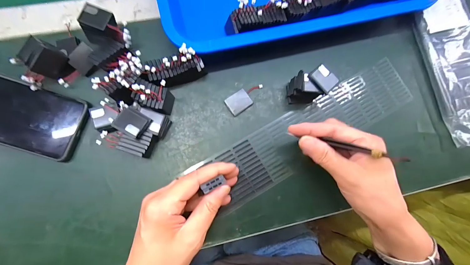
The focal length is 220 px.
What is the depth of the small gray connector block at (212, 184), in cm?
22.0
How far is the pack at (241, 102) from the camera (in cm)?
29.5
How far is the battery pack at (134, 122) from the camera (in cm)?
25.4
